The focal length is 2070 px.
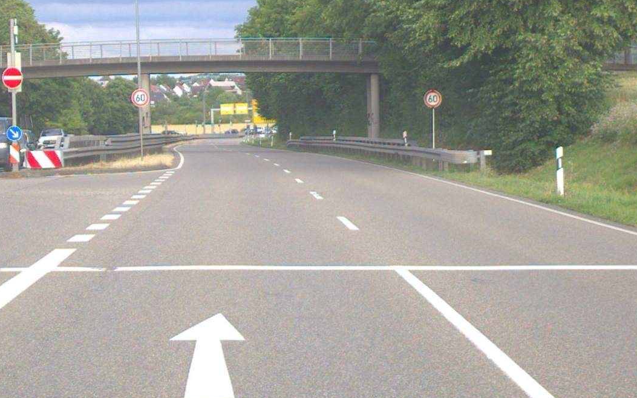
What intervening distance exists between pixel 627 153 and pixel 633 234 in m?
29.0

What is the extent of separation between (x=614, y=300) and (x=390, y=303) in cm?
196

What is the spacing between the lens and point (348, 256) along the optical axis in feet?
75.0

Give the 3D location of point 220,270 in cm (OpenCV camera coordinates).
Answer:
(-96, 70, 2042)

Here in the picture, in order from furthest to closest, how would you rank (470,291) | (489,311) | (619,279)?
1. (619,279)
2. (470,291)
3. (489,311)

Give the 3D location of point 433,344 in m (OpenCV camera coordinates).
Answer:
(0.77, 0.97, 13.94)

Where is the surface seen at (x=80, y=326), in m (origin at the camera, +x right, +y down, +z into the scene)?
(-1.75, 0.93, 15.17)

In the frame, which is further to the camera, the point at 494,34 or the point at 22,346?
the point at 494,34

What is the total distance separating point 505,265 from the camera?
21272mm

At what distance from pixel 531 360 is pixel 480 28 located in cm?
5141

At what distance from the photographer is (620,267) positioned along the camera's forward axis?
21.2 m

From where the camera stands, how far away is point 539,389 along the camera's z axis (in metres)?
11.7

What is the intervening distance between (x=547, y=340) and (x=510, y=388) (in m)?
2.76

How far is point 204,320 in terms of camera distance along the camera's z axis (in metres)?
15.4

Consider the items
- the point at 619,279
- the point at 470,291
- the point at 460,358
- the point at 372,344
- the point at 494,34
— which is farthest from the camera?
the point at 494,34

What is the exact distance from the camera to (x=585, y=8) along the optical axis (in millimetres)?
63532

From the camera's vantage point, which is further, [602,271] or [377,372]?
[602,271]

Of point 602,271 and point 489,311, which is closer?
point 489,311

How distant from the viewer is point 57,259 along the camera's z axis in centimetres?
2211

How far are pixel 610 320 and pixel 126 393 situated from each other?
562cm

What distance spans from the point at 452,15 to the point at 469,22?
906 millimetres

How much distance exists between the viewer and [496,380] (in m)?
12.0

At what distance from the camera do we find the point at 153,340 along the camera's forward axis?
548 inches
